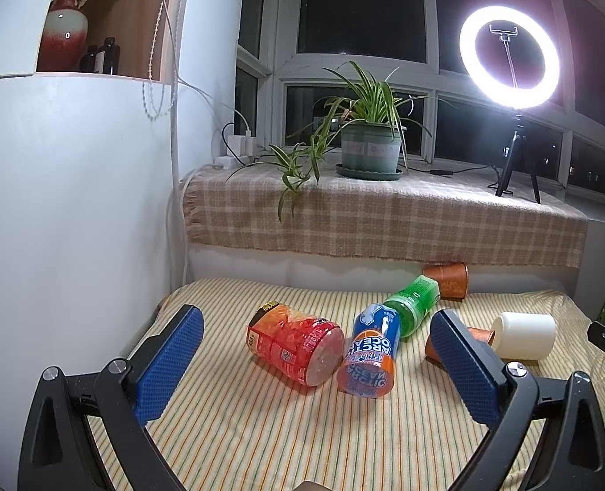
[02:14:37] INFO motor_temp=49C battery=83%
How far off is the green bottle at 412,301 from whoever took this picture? Somewhere near 0.370 m.
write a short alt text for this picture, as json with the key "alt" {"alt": "two gripper arms in front of bottles and cups lying on a striped cloth, with a plant and a lit ring light by a window"}
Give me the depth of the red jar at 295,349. Its depth is about 0.283 m.
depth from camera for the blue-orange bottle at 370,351 That's 0.285 m.
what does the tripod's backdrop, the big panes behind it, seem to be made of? glass
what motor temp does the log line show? 49C
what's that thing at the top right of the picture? a lit ring light
